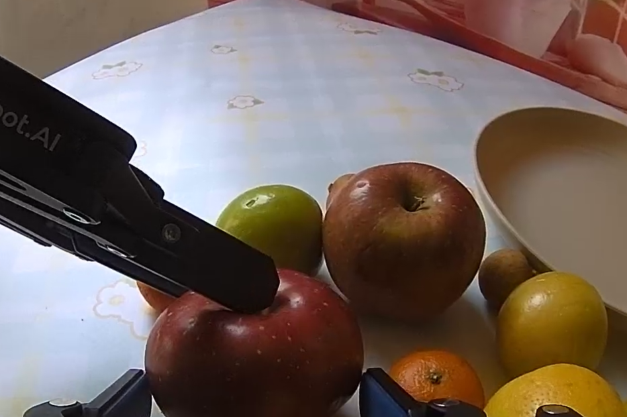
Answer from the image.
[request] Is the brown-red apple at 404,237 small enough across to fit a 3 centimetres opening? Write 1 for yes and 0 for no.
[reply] 0
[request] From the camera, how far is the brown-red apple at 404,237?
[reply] 17.5 centimetres
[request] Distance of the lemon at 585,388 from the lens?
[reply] 12.6 centimetres
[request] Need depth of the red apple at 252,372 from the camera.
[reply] 11.8 centimetres
